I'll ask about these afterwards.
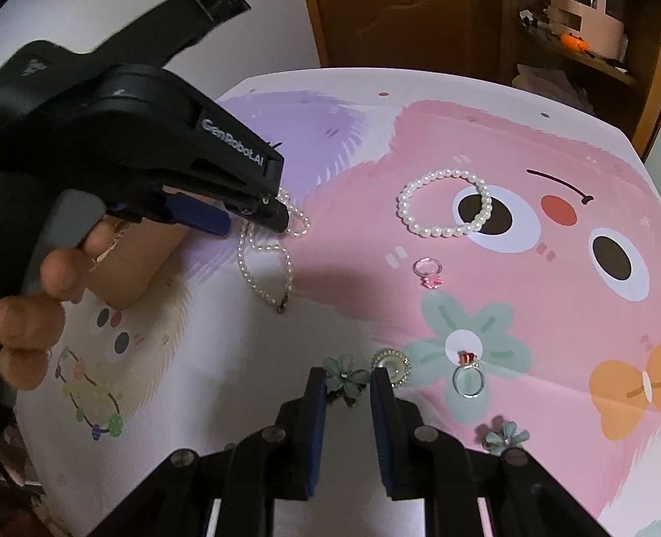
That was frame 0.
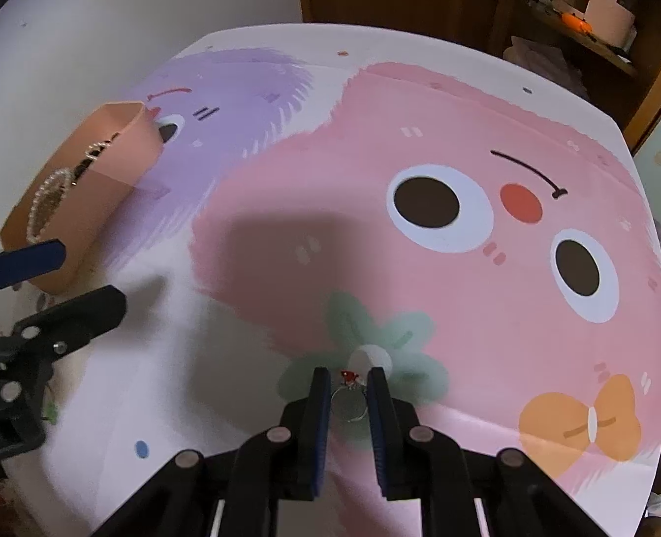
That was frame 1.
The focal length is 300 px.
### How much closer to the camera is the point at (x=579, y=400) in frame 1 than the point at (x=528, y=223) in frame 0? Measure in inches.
2.8

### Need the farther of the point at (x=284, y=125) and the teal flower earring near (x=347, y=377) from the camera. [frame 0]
point at (x=284, y=125)

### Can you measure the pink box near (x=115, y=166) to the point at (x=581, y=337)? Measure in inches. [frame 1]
13.5

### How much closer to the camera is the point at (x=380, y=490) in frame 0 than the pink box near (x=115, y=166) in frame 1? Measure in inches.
2.8

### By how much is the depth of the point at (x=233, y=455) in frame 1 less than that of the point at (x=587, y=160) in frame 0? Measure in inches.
5.9

